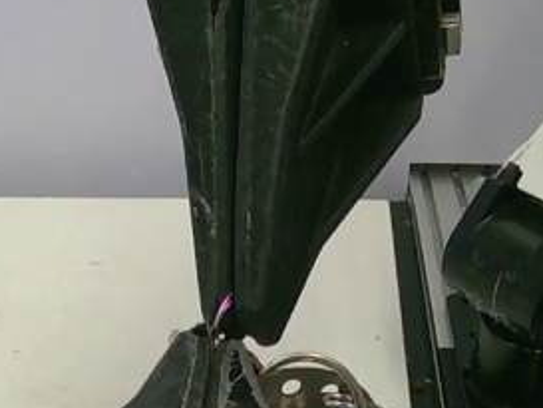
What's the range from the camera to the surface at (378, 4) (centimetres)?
around 17.1 centimetres
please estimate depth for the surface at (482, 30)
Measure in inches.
around 27.9 inches
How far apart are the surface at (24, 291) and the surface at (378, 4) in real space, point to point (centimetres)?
around 51.5 centimetres
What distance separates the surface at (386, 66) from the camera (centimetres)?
around 17.8 centimetres
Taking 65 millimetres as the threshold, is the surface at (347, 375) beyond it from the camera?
yes
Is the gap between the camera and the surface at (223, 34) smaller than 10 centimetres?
no
